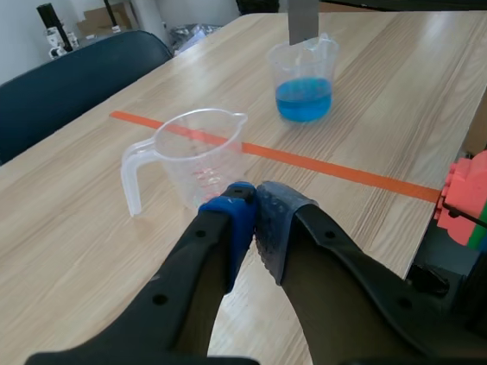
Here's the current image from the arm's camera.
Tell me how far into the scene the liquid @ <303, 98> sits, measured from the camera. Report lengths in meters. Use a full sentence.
The camera sees the liquid @ <303, 98> at a depth of 0.441 m.
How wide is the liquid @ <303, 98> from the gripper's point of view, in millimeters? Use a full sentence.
The span of the liquid @ <303, 98> from edge to edge is 73 mm.
